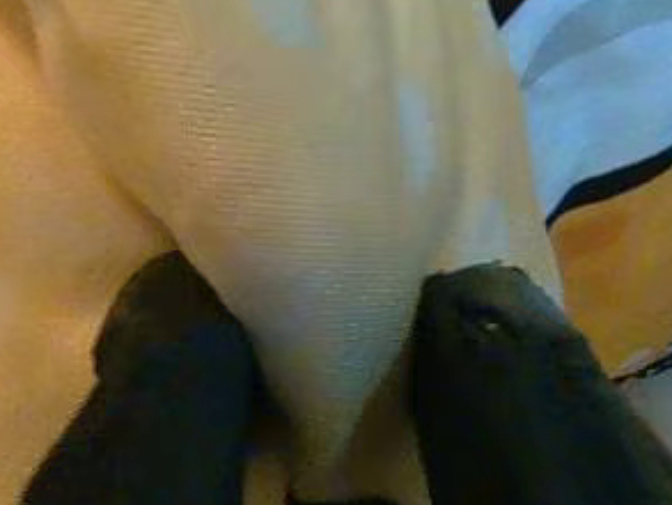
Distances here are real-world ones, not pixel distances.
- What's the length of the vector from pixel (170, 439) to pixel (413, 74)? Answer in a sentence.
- The estimated distance from pixel (413, 74) to pixel (170, 439) is 4.6 cm.
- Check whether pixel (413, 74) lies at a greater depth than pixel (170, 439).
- Yes
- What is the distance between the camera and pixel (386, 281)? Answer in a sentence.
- The camera sees pixel (386, 281) at a depth of 8.7 cm.
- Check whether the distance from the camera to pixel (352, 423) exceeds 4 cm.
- Yes
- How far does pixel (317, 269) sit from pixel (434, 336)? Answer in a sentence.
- Between pixel (434, 336) and pixel (317, 269), the distance is 1.3 cm.
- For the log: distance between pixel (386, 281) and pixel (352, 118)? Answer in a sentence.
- A straight line from pixel (386, 281) to pixel (352, 118) would be 1.5 cm long.
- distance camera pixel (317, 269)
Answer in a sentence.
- The distance between the lens and pixel (317, 269) is 8.0 cm.
